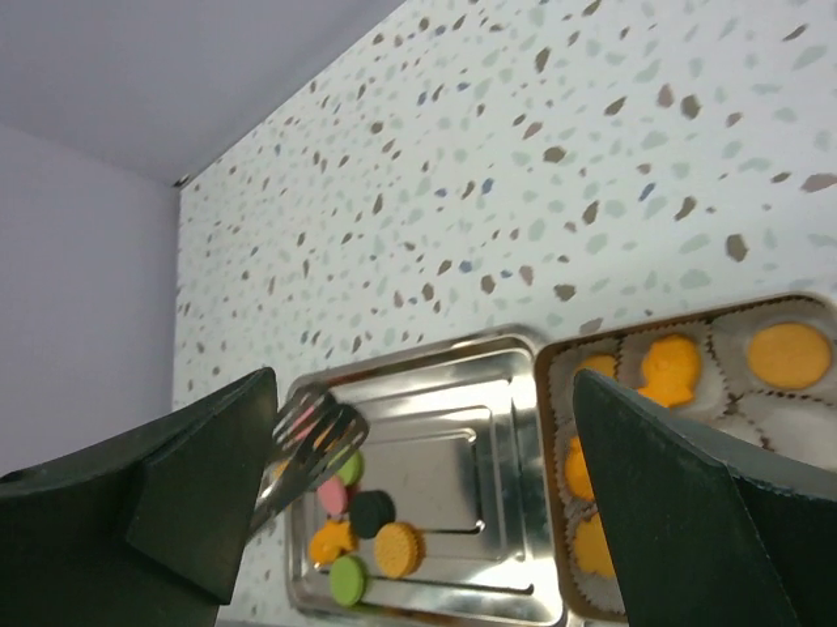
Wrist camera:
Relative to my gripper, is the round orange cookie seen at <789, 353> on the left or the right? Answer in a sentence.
Horizontally, the round orange cookie seen at <789, 353> is offset from the gripper to the right.

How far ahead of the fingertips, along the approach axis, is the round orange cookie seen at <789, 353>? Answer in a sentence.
Projected onto the approach axis, the distance from the fingertips to the round orange cookie seen at <789, 353> comes to 10.2cm.

